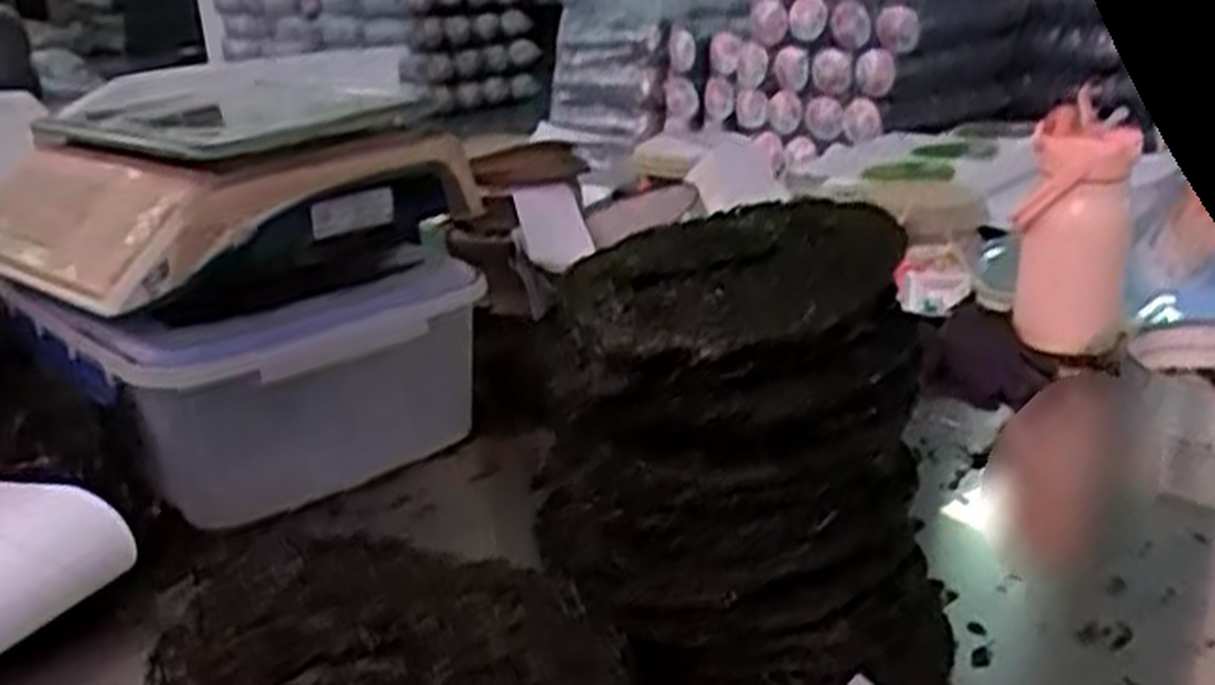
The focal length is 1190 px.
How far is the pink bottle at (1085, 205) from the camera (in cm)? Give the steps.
Opposite edges: (1085, 86), (1055, 355)
Real span ~ 24.9 cm
Span in the image = sqrt((1085 - 1055)**2 + (355 - 86)**2) = 271 px
Distance from the camera = focal length * real span / span in the image = 1190 * 24.9 / 271 = 109.3 cm
